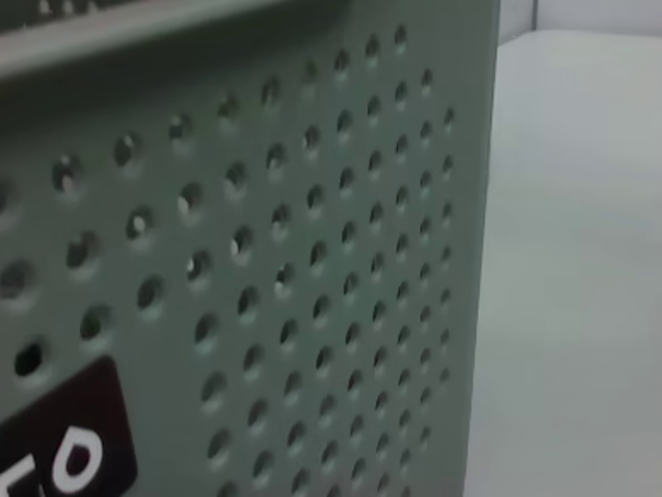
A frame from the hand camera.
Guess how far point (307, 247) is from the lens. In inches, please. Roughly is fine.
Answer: 7 in from the camera.
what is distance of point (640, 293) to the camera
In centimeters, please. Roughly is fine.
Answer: About 41 cm from the camera.
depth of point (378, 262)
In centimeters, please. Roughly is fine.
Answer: Around 20 cm.
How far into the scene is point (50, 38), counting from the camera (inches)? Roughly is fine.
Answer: Depth: 4 in.
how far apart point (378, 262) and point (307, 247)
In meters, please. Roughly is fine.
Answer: Best guess: 0.03 m.
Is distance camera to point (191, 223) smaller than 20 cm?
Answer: Yes
